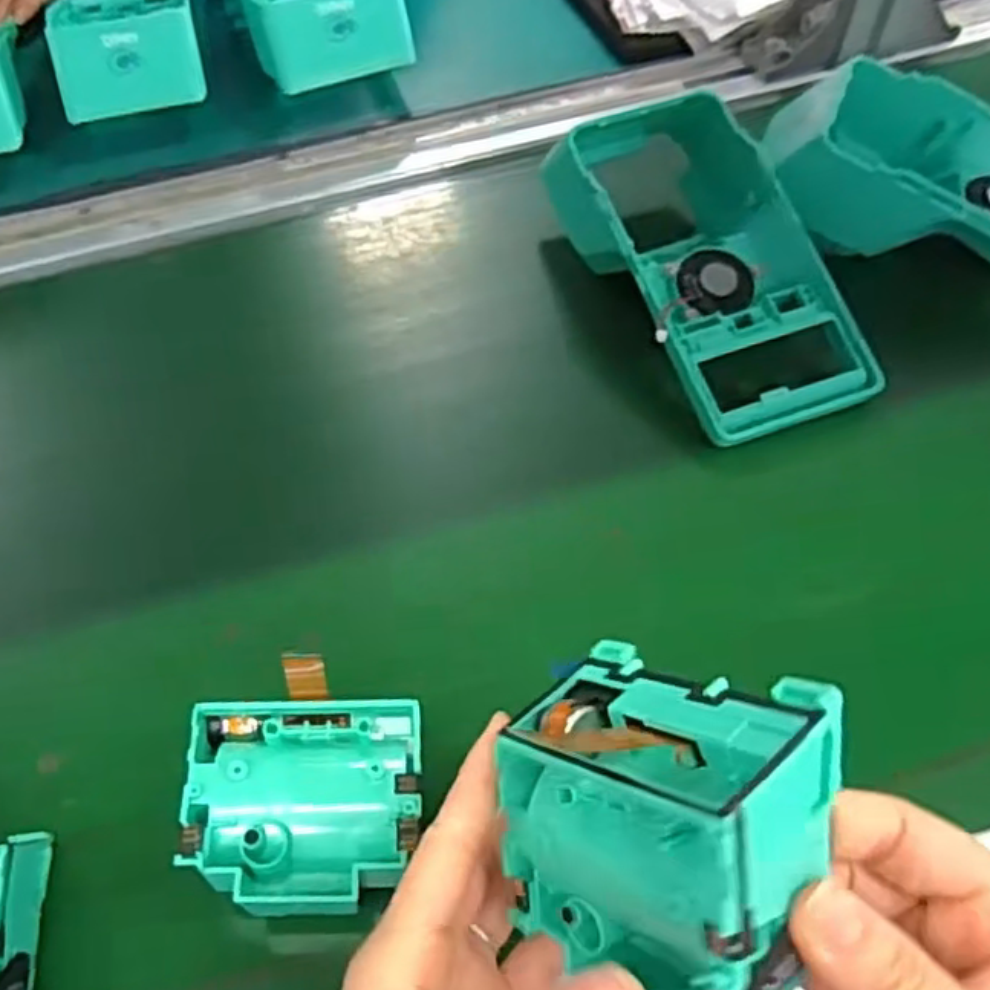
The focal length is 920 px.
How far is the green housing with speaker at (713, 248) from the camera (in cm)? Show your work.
Opposite edges: (614, 113), (794, 427)
Physical span ≈ 16.6 cm
Apparent span = sqrt((794 - 614)^2 + (427 - 113)^2) = 362 px
Distance from the camera = focal length * physical span / apparent span = 920 * 16.6 / 362 = 42.2 cm
